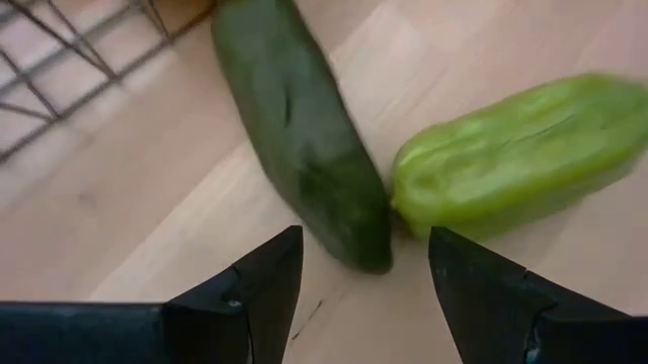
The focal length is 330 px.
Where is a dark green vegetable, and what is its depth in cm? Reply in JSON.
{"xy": [314, 157], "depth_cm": 12.1}
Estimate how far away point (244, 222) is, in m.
0.147
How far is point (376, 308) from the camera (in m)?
0.149
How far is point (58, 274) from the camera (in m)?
0.134
